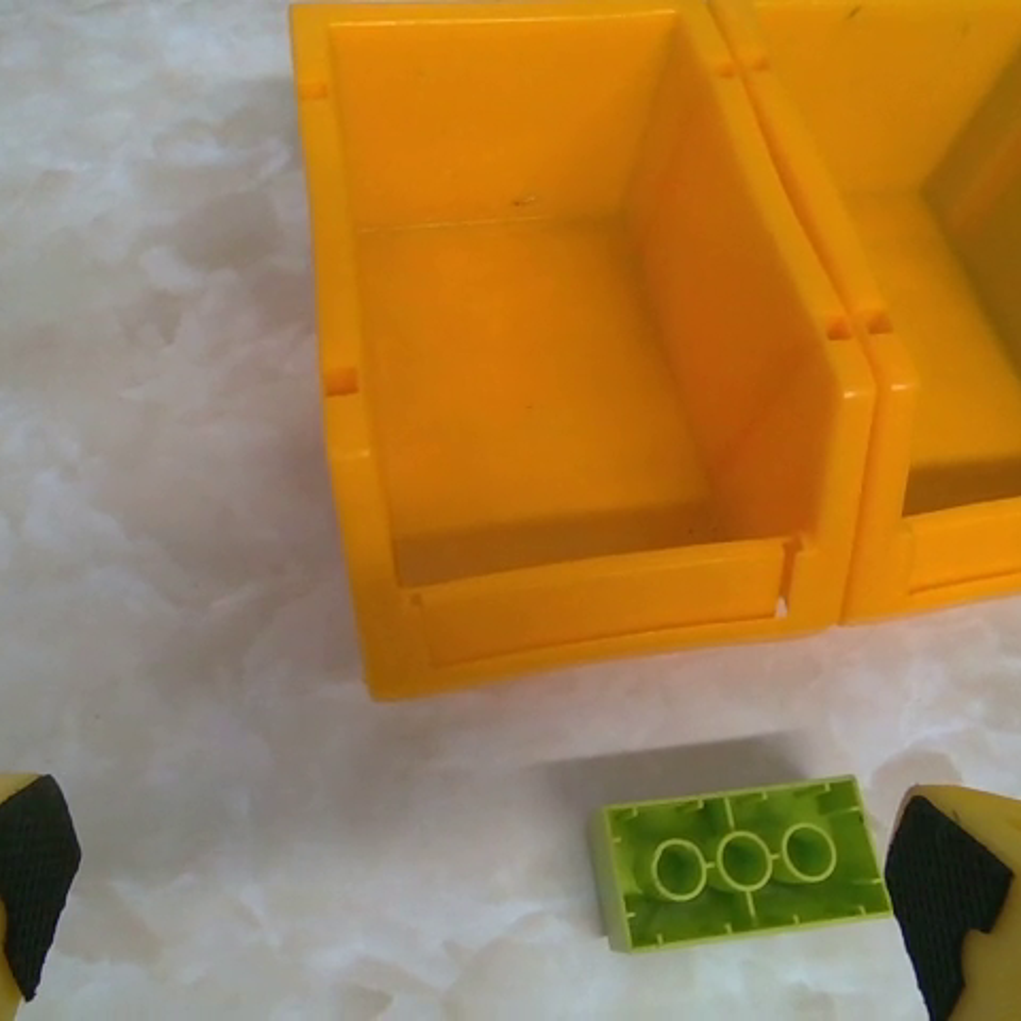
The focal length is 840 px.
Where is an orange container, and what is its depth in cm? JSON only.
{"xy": [596, 373], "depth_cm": 27.2}
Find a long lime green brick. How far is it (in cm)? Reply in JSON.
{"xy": [762, 860], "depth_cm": 19.6}
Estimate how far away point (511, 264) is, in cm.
28.9
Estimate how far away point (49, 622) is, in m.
0.23
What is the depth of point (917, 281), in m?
0.30
